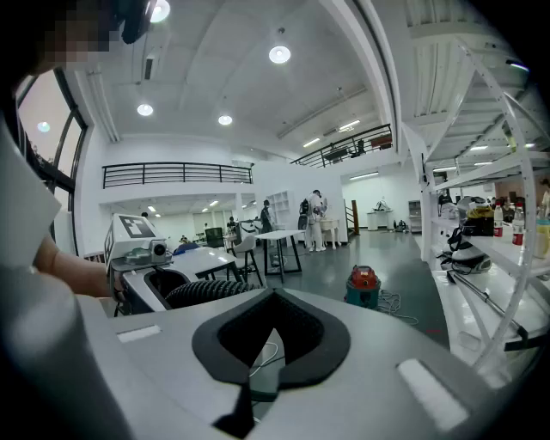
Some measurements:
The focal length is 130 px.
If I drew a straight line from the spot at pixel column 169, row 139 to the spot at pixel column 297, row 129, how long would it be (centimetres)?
about 664 centimeters
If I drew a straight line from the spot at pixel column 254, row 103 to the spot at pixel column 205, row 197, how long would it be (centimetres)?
about 465 centimeters
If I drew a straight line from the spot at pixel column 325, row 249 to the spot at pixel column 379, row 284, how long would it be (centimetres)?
about 243 centimeters
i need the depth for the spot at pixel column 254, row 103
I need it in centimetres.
about 442 centimeters
